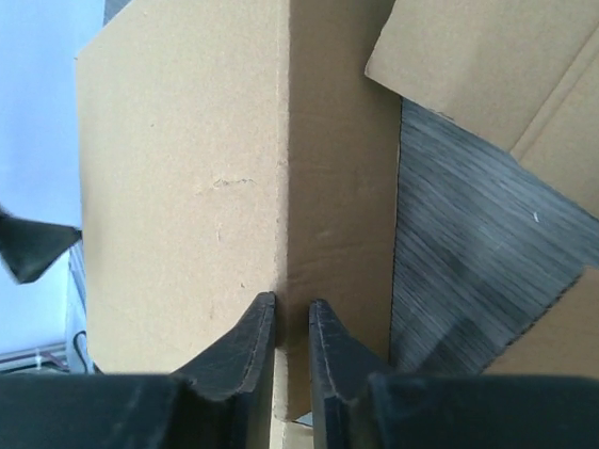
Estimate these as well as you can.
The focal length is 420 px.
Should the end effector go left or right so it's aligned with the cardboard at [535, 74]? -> right
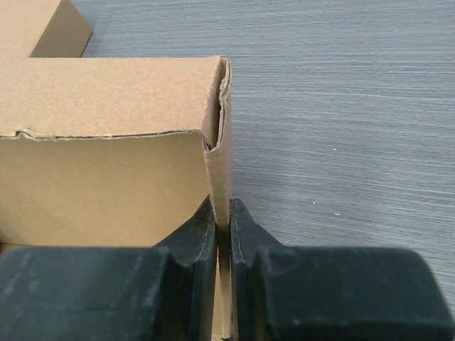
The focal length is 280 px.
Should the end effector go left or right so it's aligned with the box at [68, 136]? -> left
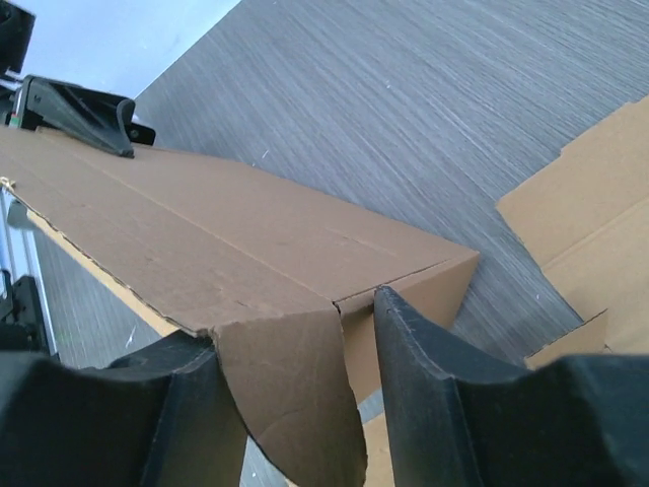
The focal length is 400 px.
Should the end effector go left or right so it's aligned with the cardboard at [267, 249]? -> left
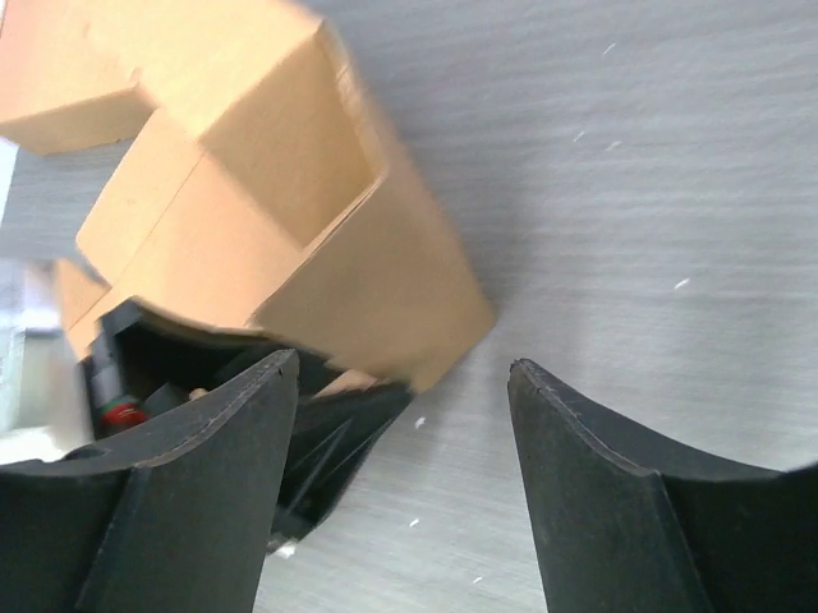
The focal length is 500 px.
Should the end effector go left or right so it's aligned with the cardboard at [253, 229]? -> left
